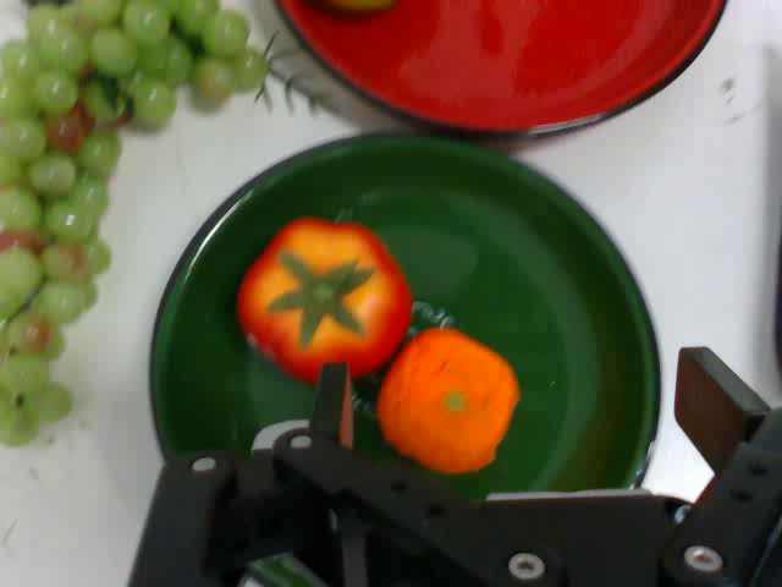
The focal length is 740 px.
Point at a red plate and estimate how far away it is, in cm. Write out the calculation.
Position in the image: (513, 72)
Edges: (328, 66), (686, 66)
Span in the image = 686 - 328 = 358 px
Real span ≈ 17.3 cm
Depth = focal length · real span / span in the image = 740 · 17.3 / 358 = 35.8 cm
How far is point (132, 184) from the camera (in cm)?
36.8
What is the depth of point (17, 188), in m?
0.319
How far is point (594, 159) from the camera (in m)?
0.376
